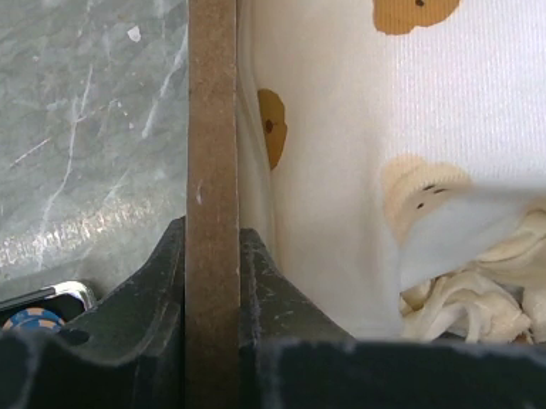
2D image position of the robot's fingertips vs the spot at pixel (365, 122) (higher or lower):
lower
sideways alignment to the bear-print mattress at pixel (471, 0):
right by 8.3 cm
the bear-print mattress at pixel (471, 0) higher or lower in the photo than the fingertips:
higher
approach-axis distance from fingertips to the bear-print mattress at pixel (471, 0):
8.8 cm
